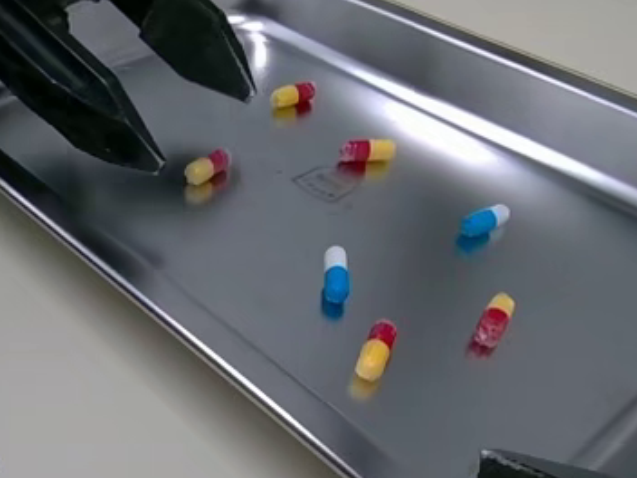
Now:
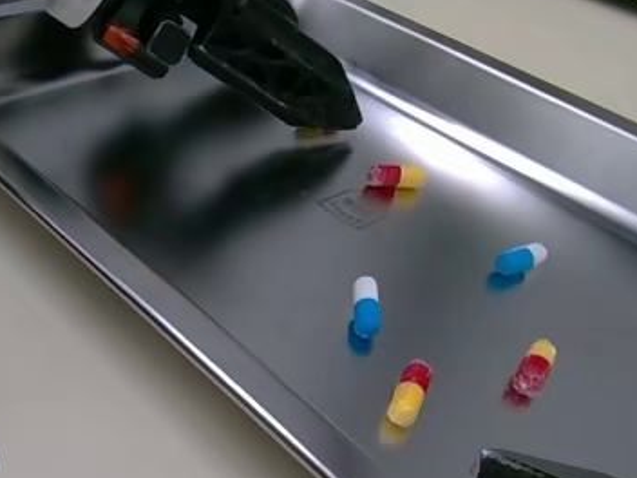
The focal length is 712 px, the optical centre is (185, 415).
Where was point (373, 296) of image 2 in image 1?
[342, 263]
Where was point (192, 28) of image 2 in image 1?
moved
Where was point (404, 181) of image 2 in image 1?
[374, 155]
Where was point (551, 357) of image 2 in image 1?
[509, 309]
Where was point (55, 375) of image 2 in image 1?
[51, 355]
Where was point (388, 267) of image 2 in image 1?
[358, 236]
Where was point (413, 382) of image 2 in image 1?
[378, 340]
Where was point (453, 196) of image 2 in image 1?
[421, 165]
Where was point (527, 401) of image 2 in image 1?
[488, 351]
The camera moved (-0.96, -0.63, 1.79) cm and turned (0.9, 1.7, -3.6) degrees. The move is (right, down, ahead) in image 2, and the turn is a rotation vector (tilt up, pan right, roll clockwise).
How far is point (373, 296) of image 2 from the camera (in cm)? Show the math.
Match in image 1: (342, 263)
Lens distortion: small
Corrected for the turn = (342, 263) rotated by (-0.9, -1.7, 3.6) degrees = (328, 285)
Shift in x = 328 - 373 = -45 px
Pixels from centre = 328 - 185 = 143 px
Depth = (focal length * move right - pixels from centre * move ahead) / shift = (712 * (-0.96) - 143 * 1.79) / (-45) = (-683.52 - 255.97) / (-45) = -939.49 / (-45) = 20.9 cm
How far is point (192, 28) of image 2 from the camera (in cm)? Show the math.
Match in image 1: it moved, so can't triangulate
Depth ~ 25.3 cm
